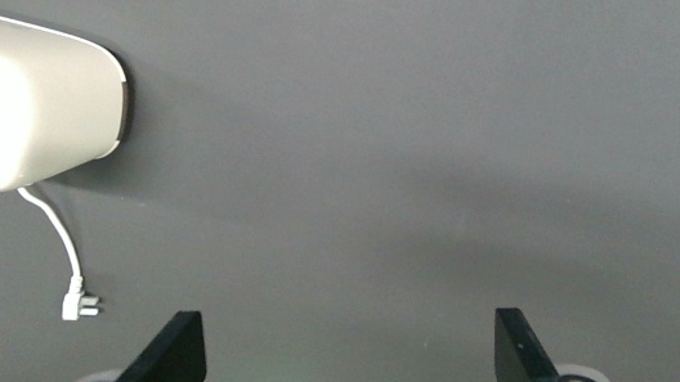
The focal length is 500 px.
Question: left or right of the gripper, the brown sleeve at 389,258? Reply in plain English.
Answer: I can't spot any brown sleeve.

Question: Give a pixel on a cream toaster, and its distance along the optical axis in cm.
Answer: 37,103, 43.4 cm

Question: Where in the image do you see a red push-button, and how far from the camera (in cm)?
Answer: I don't see the red push-button anywhere in the frame.

